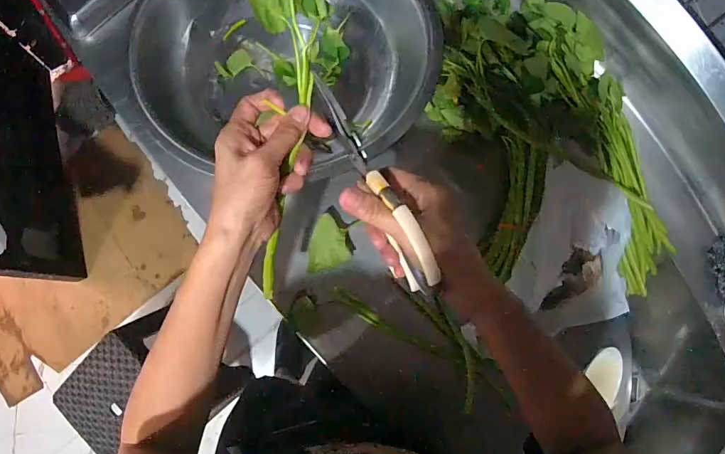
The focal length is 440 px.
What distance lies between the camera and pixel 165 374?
0.312 meters

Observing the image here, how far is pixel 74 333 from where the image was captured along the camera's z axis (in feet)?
3.887

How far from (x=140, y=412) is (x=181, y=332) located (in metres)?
0.087

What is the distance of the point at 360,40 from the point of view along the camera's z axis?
0.614m

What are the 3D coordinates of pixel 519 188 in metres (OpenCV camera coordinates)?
(0.204, -0.048, 0.539)

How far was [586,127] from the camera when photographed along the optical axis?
1.812 feet

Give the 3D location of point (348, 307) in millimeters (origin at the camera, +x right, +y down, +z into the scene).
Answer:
(-17, 101, 539)

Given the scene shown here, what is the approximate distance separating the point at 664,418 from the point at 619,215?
886mm

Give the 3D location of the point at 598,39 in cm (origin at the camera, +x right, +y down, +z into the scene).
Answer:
(39.3, -29.6, 58.9)

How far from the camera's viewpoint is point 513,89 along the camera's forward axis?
542 millimetres

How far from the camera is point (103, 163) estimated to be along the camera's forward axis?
126.4 centimetres

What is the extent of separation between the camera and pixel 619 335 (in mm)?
866

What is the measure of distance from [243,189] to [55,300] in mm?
1326

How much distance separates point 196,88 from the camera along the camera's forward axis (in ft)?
1.796

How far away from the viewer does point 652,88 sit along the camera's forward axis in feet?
1.881
